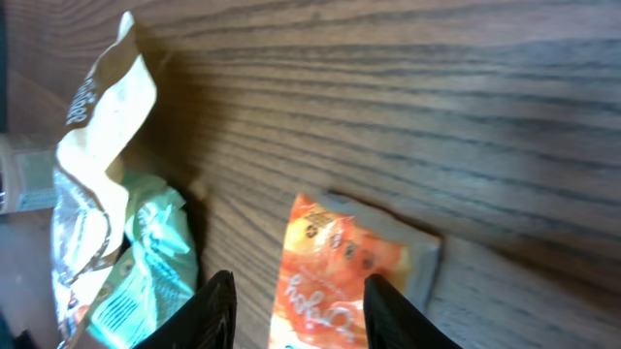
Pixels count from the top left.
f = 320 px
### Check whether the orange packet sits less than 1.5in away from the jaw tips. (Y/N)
Y

